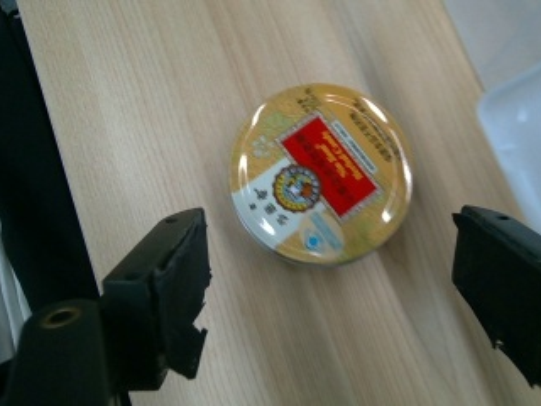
Locate a round tin with one point.

(x=322, y=173)

